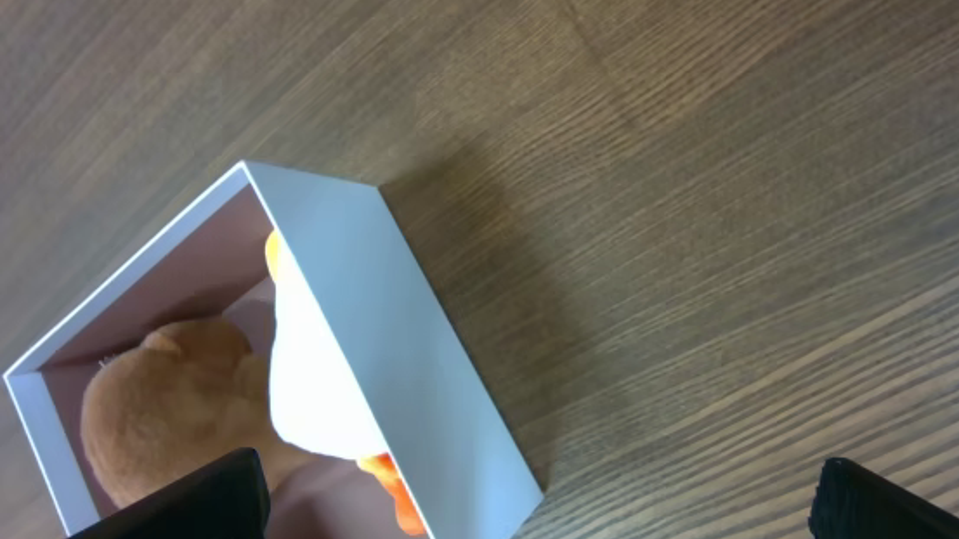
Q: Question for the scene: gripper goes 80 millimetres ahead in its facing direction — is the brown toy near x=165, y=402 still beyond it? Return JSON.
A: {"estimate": true}
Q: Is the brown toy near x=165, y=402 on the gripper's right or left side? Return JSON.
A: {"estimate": "left"}
